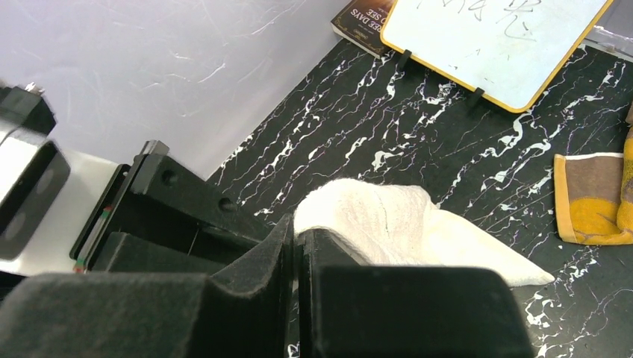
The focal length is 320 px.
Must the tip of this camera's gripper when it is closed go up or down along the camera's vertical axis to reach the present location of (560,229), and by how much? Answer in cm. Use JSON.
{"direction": "down", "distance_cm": 4.5}

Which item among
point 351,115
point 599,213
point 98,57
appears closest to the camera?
point 599,213

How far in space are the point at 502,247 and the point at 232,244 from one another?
0.401 metres

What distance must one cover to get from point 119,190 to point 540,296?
0.493 metres

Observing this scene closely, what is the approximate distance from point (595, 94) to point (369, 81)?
0.352 metres

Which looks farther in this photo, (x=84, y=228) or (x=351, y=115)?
(x=351, y=115)

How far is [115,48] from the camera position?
1.503 ft

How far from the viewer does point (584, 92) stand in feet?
1.586

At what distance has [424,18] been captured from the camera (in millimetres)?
554

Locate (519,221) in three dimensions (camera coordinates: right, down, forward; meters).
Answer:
(0.289, 0.056, 0.457)

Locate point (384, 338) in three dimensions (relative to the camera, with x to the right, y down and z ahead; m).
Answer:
(0.006, 0.015, 0.030)

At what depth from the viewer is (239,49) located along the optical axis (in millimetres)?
587

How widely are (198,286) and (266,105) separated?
68.4 cm

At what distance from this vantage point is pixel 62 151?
135 mm

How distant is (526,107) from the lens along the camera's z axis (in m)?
0.471

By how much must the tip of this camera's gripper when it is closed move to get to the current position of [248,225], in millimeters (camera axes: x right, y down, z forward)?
(-29, 7, 28)

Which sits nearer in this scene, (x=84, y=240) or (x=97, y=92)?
(x=84, y=240)

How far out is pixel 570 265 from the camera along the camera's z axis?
419 millimetres

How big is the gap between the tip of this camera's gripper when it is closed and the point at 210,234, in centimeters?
5.6

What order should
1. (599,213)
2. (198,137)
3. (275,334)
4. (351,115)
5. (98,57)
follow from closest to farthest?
(275,334) < (599,213) < (98,57) < (351,115) < (198,137)

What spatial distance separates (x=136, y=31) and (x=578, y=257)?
681 mm

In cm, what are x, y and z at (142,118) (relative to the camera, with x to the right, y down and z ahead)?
(-30.0, -10.9, 55.5)

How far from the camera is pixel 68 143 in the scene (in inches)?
19.64

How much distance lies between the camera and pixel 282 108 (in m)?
0.682

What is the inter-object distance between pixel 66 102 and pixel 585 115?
75.8cm

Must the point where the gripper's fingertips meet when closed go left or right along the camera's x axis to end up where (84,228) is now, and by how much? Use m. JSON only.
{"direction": "left", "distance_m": 0.096}

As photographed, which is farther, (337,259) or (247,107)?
(247,107)
